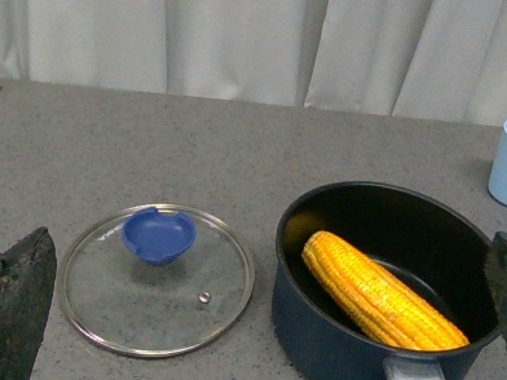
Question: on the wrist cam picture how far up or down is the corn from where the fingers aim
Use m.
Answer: 0.211 metres down

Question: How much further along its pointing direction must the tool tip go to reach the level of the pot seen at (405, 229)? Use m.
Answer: 0.276 metres

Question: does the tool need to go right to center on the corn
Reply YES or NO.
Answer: YES

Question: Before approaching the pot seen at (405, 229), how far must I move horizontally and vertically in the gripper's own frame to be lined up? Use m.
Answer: 0.152 metres right; 0.215 metres down

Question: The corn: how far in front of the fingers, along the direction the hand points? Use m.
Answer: 0.174 metres

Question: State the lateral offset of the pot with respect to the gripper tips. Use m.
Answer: 0.152 metres right

